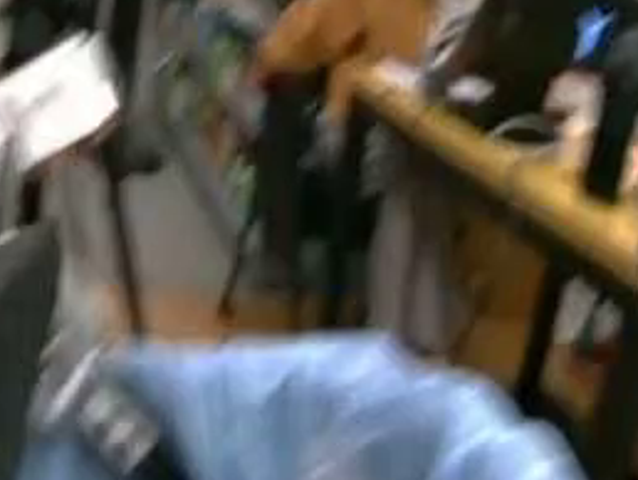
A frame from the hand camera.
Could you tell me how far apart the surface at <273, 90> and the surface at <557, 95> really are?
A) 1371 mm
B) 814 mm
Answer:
B) 814 mm
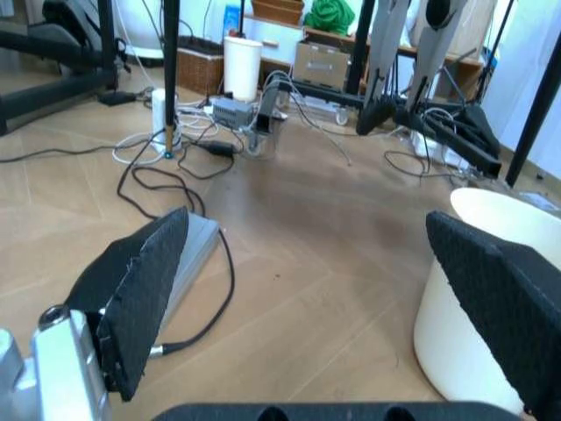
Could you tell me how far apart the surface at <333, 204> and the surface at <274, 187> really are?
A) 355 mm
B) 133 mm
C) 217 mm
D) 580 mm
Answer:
C) 217 mm
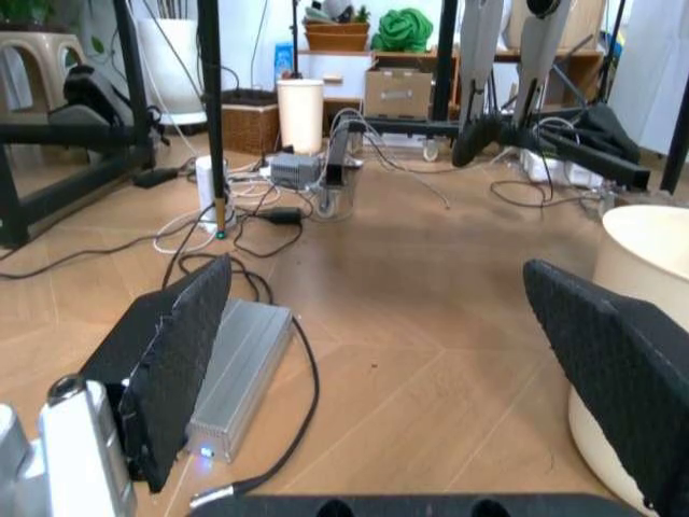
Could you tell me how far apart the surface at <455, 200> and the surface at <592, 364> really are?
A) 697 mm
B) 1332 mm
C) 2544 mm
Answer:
B) 1332 mm
